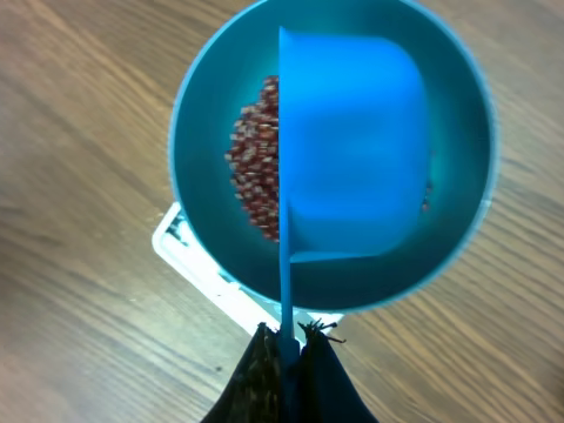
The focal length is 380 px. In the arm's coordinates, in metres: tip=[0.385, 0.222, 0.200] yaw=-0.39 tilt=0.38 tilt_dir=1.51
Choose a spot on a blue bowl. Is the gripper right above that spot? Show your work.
Blue bowl: pixel (340, 286)
Where the gripper would land: (336, 235)
Gap right in the image ≈ 0.006 m
Gap up in the image ≈ -0.018 m
Image right, in the arm's axes = (cos(yaw), sin(yaw)) = (cos(-0.39), sin(-0.39)) = (0.925, -0.380)
Image up, in the arm's axes = (-sin(yaw), cos(yaw)) = (0.380, 0.925)
Move = gap right * image right + gap up * image up = 0.006 * (0.925, -0.380) + (-0.018) * (0.380, 0.925) = (-0.001, -0.019) m
New position = tip + move = (0.385, 0.222) + (-0.001, -0.019) = (0.384, 0.203) m
Distance to move = sqrt((-0.001)^2 + (-0.019)^2) = 0.019 m
Lined up (within 0.02 m)? 0.019 < 0.02, so yes
